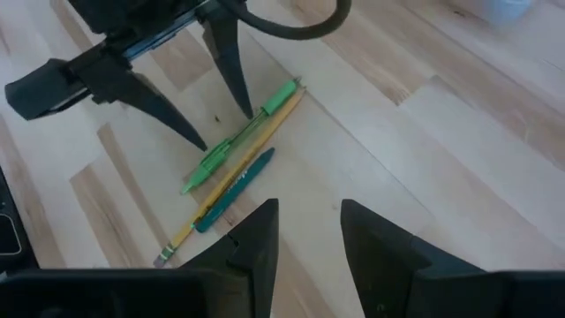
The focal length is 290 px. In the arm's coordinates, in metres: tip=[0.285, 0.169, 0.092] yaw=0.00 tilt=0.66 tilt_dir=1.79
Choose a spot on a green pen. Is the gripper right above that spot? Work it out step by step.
Green pen: pixel (214, 159)
Where the gripper would land: (322, 227)
Error right in the picture ~ -0.088 m
Error up in the picture ~ 0.056 m
Picture right, in the arm's axes = (cos(yaw), sin(yaw)) = (cos(0.00), sin(0.00)) = (1.000, 0.000)
Picture up, in the arm's axes = (-sin(yaw), cos(yaw)) = (0.000, 1.000)
Move = error right * picture right + error up * picture up = -0.088 * (1.000, 0.000) + 0.056 * (0.000, 1.000) = (-0.088, 0.056) m
Target = tip + move = (0.285, 0.169) + (-0.088, 0.056) = (0.197, 0.225) m
Distance to move = sqrt((-0.088)**2 + 0.056**2) = 0.104 m
Lined up (within 0.02 m)? 0.104 >= 0.02, so no
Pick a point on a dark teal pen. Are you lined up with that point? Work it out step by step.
Dark teal pen: pixel (252, 172)
Where the gripper would land: (322, 227)
Error right in the picture ~ -0.055 m
Error up in the picture ~ 0.044 m
Picture right, in the arm's axes = (cos(yaw), sin(yaw)) = (cos(0.00), sin(0.00)) = (1.000, 0.000)
Picture up, in the arm's axes = (-sin(yaw), cos(yaw)) = (0.000, 1.000)
Move = error right * picture right + error up * picture up = -0.055 * (1.000, 0.000) + 0.044 * (0.000, 1.000) = (-0.055, 0.044) m
Target = tip + move = (0.285, 0.169) + (-0.055, 0.044) = (0.230, 0.213) m
Distance to move = sqrt((-0.055)**2 + 0.044**2) = 0.070 m
Lined up (within 0.02 m)? 0.070 >= 0.02, so no
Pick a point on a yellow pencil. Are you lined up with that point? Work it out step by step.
Yellow pencil: pixel (169, 250)
Where the gripper would land: (322, 227)
Error right in the picture ~ -0.122 m
Error up in the picture ~ -0.018 m
Picture right, in the arm's axes = (cos(yaw), sin(yaw)) = (cos(0.00), sin(0.00)) = (1.000, 0.000)
Picture up, in the arm's axes = (-sin(yaw), cos(yaw)) = (0.000, 1.000)
Move = error right * picture right + error up * picture up = -0.122 * (1.000, 0.000) + (-0.018) * (0.000, 1.000) = (-0.122, -0.018) m
Target = tip + move = (0.285, 0.169) + (-0.122, -0.018) = (0.163, 0.151) m
Distance to move = sqrt((-0.122)**2 + (-0.018)**2) = 0.123 m
Lined up (within 0.02 m)? 0.123 >= 0.02, so no
